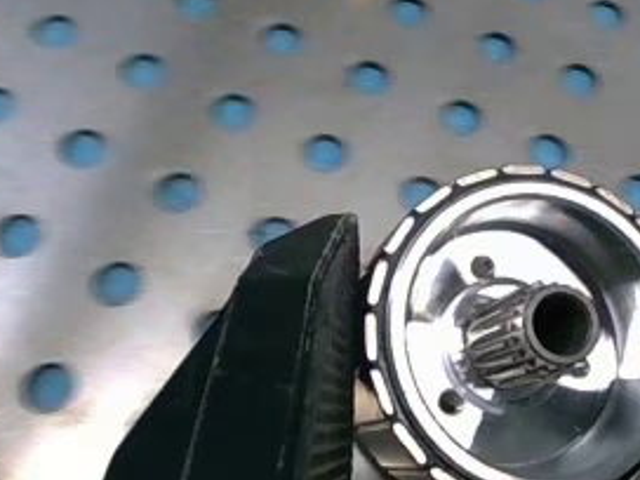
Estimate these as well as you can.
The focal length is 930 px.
The distance from the camera to pixel (577, 45) is 151 mm.
In this image, the depth of pixel (429, 83) is roughly 146 mm.
The depth at pixel (488, 151) is 141 mm.
